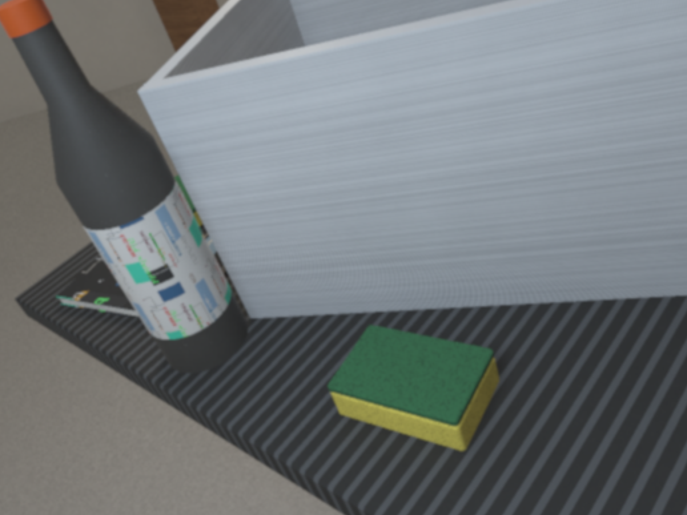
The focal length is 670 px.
For this image, determine the depth of the bottle at (128, 201). Use mm. Answer in JSON. Answer: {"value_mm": 458}
So which is further, the spot at (526, 67) or the spot at (183, 117)? Answer in JSON. Answer: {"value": "spot at (183, 117)"}
Can you tell how far the sponge at (416, 385) is from the camera (mm)? Answer in JSON. Answer: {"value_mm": 432}
Depth to the spot at (246, 479), please. Use mm. Answer in JSON. Answer: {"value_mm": 1417}
What is the distance between the camera and the spot at (245, 475) (mm)? Answer in JSON. Answer: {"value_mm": 1427}
How distant is the sponge at (416, 385) from the bottle at (128, 201) (mm)? Answer in JSON. Answer: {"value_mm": 231}
Along the viewing direction, how far away is the spot at (227, 233) (mm)? Answer in JSON. Answer: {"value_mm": 530}
